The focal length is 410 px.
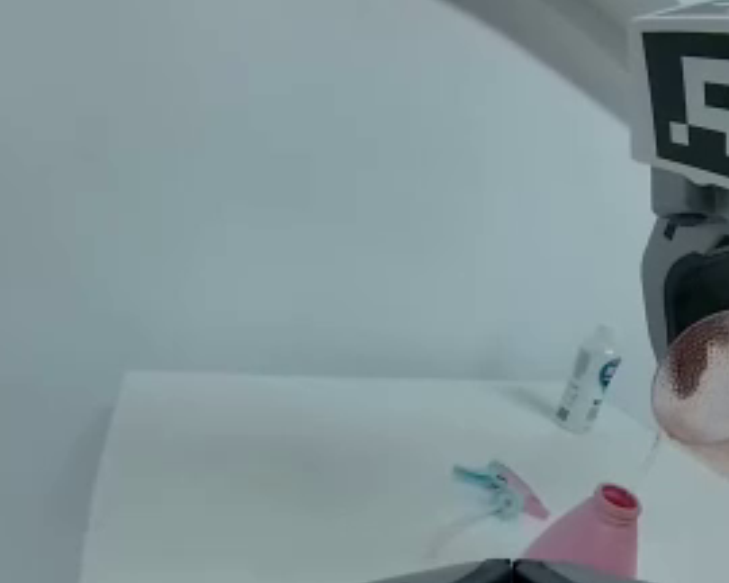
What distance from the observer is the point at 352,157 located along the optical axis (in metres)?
0.584

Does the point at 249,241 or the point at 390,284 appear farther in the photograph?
the point at 390,284

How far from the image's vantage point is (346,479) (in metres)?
0.377

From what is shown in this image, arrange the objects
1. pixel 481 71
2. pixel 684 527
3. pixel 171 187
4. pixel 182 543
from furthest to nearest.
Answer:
1. pixel 481 71
2. pixel 171 187
3. pixel 684 527
4. pixel 182 543

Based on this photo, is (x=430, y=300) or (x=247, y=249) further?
(x=430, y=300)

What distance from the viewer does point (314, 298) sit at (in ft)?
2.015

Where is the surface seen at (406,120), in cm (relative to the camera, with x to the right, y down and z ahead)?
(5.0, -24.9, 59.0)

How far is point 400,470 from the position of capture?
1.311ft

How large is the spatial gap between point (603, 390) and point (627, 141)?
539mm

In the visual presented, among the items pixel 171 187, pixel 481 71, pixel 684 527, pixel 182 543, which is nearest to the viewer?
pixel 182 543

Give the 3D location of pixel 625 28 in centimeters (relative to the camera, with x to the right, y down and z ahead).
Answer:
(45.7, -54.9, 64.2)

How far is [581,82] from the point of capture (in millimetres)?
651

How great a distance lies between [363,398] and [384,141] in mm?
359

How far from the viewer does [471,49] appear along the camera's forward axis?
1.928 feet

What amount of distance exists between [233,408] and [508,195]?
0.529 m

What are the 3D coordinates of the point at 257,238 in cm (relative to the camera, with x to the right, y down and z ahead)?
(-14.2, -7.0, 57.4)

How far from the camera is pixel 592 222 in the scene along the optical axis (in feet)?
2.417

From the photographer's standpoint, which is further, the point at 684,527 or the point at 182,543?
the point at 684,527

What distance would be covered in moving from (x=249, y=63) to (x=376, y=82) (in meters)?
0.167

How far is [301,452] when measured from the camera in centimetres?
40.9

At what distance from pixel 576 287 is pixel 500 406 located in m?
0.342

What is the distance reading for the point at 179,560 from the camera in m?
0.258

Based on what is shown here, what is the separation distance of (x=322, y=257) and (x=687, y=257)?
493 mm
